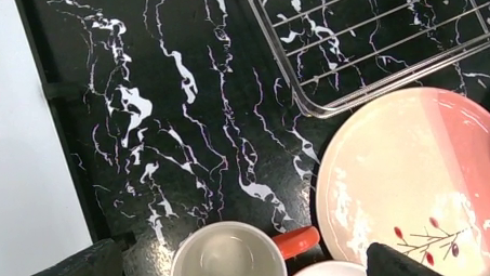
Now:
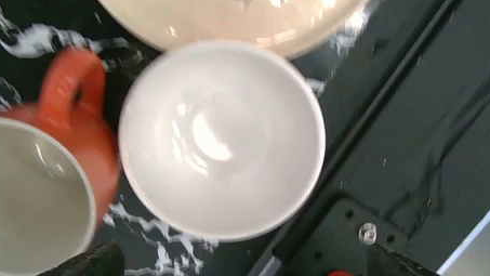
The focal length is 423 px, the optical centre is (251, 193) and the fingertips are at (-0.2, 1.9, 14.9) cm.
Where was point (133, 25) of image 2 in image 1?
[326, 234]
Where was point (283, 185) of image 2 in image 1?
out of view
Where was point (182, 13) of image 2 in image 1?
[354, 245]
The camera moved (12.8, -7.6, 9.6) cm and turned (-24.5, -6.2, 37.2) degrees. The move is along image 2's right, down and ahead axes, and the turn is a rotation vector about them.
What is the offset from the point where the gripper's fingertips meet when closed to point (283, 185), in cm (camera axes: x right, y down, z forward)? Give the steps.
Match in image 1: out of view, so can't triangulate
Depth ≈ 26.6 cm
Right of the camera = (x - centre x) × depth / focal length = (283 - 251) × 26.6 / 423 = 2.0 cm
Down from the camera = (y - centre y) × depth / focal length = (185 - 193) × 26.6 / 423 = -0.5 cm
From the fingertips = (right, down, depth) - fingertips = (2.0, -0.5, 26.6) - (-0.2, 1.9, 14.9) = (2.2, -2.4, 11.7) cm
Between the fingers? no
